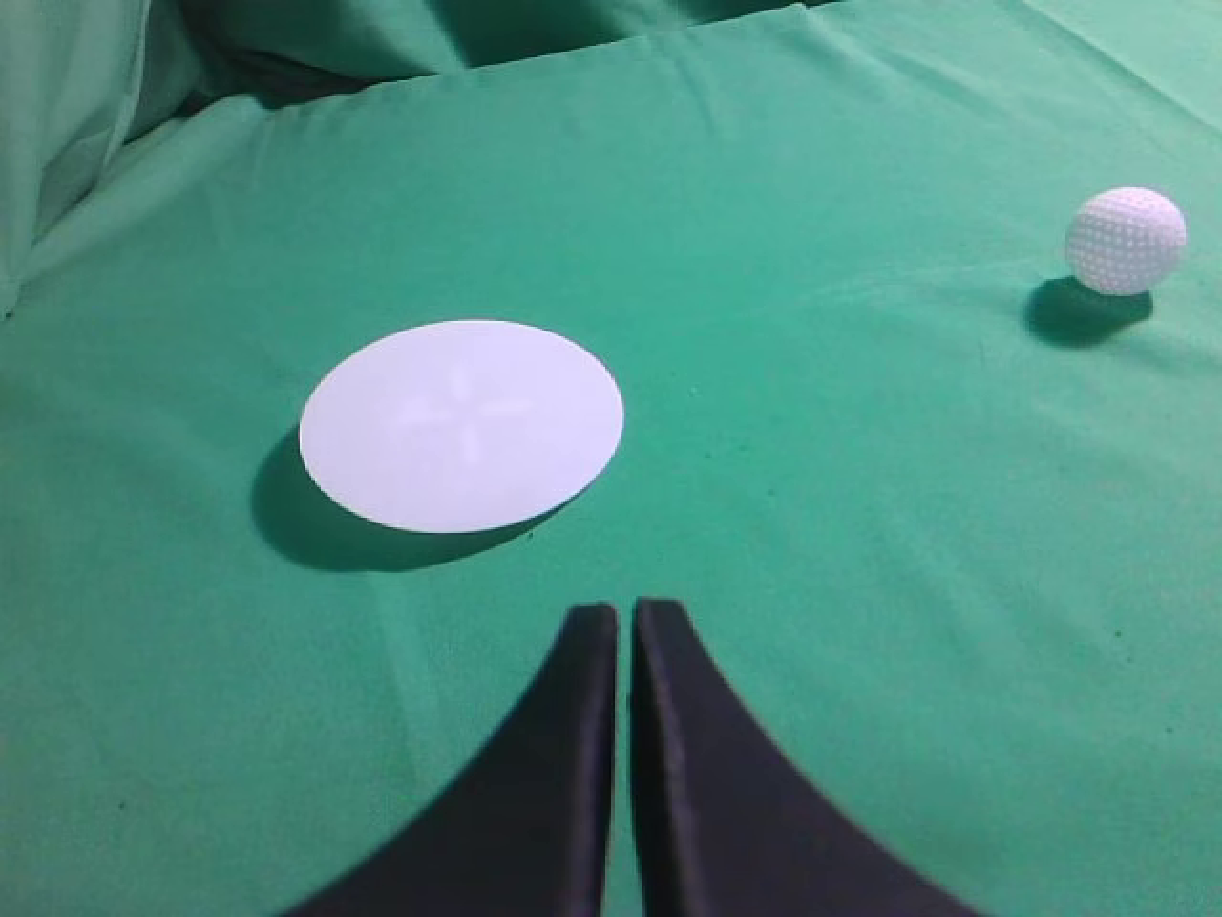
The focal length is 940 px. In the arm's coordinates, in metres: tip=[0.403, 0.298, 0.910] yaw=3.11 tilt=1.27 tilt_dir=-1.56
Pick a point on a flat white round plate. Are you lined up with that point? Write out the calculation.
Flat white round plate: pixel (463, 426)
Where the gripper would land, going straight down: below the picture
Offset right in the picture ≈ -0.073 m
Offset up in the picture ≈ 0.196 m
Picture right, in the arm's axes = (cos(yaw), sin(yaw)) = (cos(3.11), sin(3.11)) = (-1.000, 0.032)
Picture up, in the arm's axes = (-sin(yaw), cos(yaw)) = (-0.032, -1.000)
Move = offset right * picture right + offset up * picture up = -0.073 * (-1.000, 0.032) + 0.196 * (-0.032, -1.000) = (0.067, -0.198) m
New position = tip + move = (0.403, 0.298) + (0.067, -0.198) = (0.470, 0.100) m
Distance to move = sqrt(0.067^2 + (-0.198)^2) = 0.209 m
Lined up (within 0.02 m)? 0.209 >= 0.02, so no
